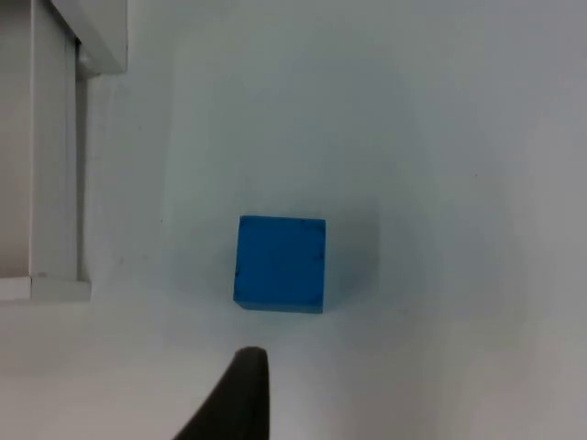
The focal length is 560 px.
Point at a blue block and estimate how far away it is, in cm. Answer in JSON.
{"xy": [280, 264], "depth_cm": 31.2}
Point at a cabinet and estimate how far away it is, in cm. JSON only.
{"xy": [55, 183], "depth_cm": 34.2}
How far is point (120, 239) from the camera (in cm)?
37.5
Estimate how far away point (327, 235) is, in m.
0.367
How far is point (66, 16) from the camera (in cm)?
33.9
